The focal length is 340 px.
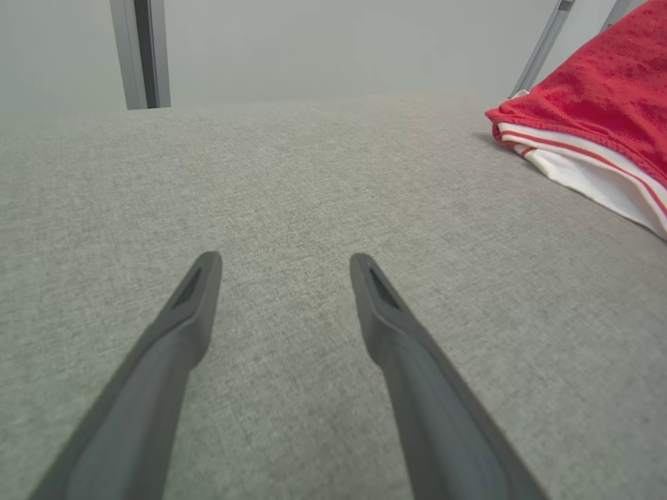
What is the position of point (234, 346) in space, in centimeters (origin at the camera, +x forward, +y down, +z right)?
(10.9, 3.1, -3.2)

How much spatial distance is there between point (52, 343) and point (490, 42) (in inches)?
42.43

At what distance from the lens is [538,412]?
119mm

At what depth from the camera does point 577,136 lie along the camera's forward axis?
0.899ft

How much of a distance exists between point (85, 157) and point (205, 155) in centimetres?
6.5

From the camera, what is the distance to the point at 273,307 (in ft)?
0.405

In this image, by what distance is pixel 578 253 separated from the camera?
0.191 m

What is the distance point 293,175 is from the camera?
19.3 cm

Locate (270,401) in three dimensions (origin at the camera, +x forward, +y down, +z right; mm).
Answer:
(100, 44, -18)

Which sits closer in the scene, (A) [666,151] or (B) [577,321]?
(B) [577,321]

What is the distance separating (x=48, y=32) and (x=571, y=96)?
1.952 feet

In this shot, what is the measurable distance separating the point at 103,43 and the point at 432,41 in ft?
2.188

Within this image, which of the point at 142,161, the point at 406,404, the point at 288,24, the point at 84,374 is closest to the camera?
the point at 406,404

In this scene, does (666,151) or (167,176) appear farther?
(666,151)

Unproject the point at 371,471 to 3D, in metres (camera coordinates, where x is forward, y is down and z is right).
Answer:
(0.094, 0.060, 0.010)

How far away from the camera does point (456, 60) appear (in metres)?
0.854

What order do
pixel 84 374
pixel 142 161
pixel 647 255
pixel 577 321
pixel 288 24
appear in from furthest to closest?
pixel 288 24 > pixel 647 255 > pixel 142 161 > pixel 577 321 > pixel 84 374

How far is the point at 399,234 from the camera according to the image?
170 millimetres

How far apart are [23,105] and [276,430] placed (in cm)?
58.1

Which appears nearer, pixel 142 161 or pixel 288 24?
pixel 142 161

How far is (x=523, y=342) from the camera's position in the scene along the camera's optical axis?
0.138m

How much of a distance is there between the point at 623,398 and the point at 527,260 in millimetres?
68

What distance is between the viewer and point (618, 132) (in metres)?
0.268
